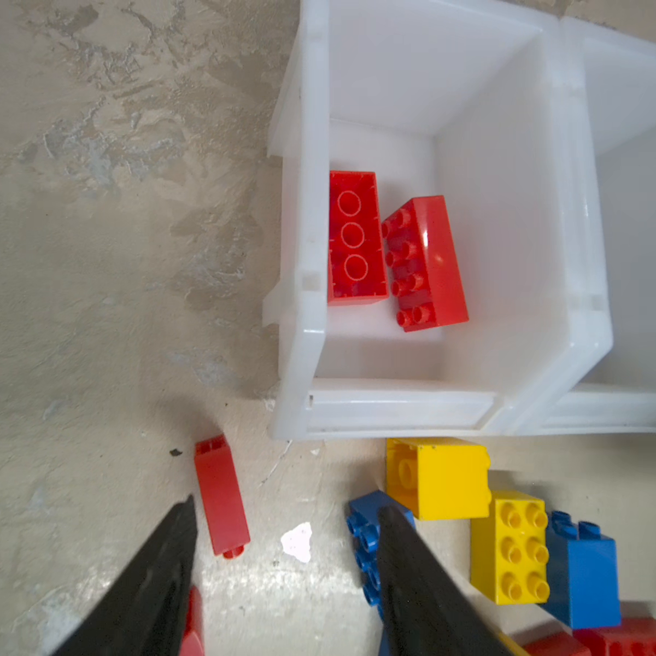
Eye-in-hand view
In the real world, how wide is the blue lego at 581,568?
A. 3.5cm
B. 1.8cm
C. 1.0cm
A. 3.5cm
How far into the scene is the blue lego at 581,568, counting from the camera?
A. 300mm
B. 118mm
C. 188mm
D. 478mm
C. 188mm
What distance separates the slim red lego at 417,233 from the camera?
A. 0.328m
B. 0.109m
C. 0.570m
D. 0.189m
D. 0.189m
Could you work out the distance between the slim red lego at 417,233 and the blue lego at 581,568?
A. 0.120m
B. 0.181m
B. 0.181m
